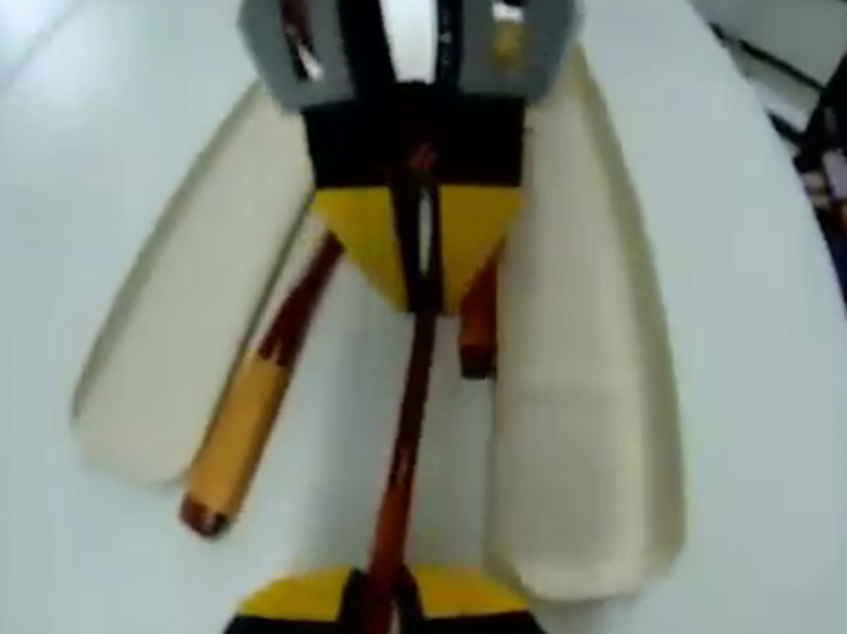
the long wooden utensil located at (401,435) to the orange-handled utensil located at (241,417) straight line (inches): 1.8
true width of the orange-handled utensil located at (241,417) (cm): 1.6
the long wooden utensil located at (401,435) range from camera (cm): 12.9
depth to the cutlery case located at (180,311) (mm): 149
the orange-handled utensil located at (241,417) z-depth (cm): 13.0
